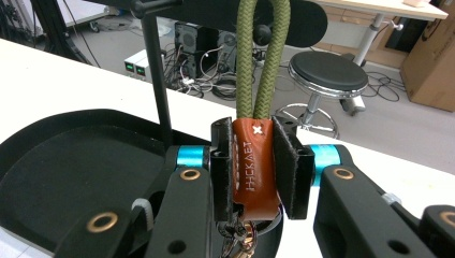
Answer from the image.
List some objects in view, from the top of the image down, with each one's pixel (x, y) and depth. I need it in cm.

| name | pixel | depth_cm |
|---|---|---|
| white power supply box | [130, 62] | 143.0 |
| cardboard box | [427, 73] | 155.6 |
| black round stool | [322, 73] | 89.5 |
| wooden desk | [35, 85] | 37.2 |
| black tray | [56, 170] | 25.7 |

